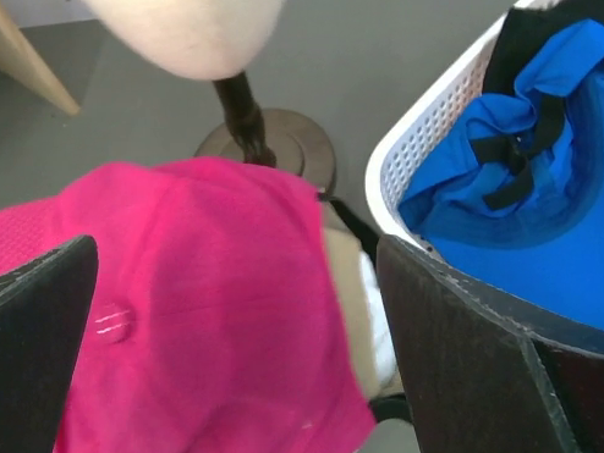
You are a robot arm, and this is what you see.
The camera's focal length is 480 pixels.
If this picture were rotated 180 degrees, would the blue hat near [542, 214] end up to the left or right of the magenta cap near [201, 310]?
Left.
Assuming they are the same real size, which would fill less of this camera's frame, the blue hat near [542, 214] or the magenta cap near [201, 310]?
The blue hat.
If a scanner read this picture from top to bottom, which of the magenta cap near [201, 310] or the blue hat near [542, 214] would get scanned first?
The blue hat.
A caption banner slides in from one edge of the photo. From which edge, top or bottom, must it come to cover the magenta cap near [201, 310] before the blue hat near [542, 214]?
Bottom.
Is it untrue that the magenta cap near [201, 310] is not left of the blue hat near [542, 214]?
Yes.
